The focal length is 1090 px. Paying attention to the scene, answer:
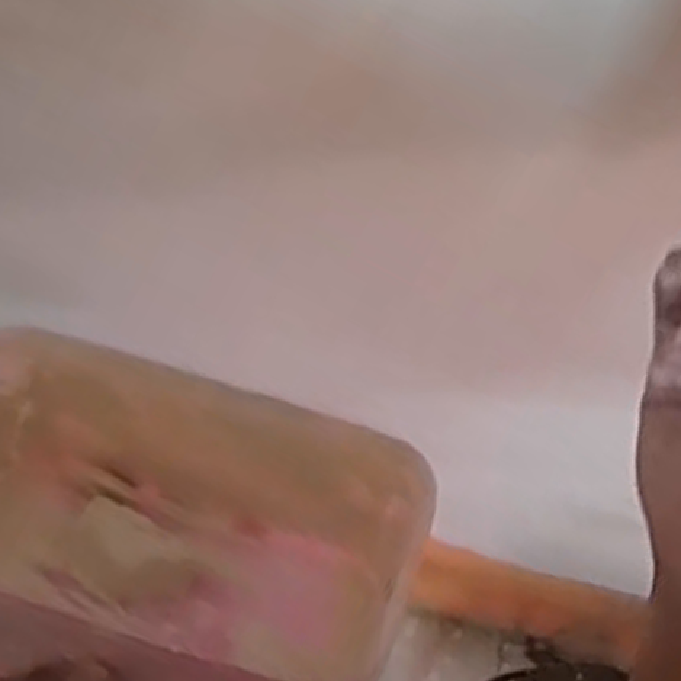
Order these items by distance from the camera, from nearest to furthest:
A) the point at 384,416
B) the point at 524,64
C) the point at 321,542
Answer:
the point at 524,64 → the point at 321,542 → the point at 384,416

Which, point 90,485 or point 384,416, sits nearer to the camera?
point 90,485

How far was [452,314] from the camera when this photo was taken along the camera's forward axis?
719 millimetres

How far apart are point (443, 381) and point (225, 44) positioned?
38.2 cm

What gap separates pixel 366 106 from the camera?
44.5 cm

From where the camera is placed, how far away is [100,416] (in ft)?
1.437

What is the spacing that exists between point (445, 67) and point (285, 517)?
19.0cm

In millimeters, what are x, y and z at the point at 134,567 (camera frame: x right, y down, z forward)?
(-79, 86, 418)

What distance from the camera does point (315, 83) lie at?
0.439m

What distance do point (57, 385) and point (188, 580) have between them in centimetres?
9.2

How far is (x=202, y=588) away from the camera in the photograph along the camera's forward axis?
0.420 m

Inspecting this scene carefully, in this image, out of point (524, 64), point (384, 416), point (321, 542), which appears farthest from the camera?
point (384, 416)

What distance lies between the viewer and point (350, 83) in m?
0.434

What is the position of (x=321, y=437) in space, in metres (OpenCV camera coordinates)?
(-0.007, 0.037, 0.414)

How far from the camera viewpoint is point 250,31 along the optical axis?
0.425m

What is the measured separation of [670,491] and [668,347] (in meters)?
0.055

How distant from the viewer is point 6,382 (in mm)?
423

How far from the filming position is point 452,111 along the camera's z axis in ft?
1.452

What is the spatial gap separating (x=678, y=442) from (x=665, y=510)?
0.023 metres

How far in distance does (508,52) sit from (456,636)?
61.47 inches

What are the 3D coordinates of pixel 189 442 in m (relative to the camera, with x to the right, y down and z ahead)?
(-0.060, 0.041, 0.436)

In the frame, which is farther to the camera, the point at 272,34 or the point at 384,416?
the point at 384,416

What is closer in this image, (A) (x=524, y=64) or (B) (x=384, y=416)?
(A) (x=524, y=64)
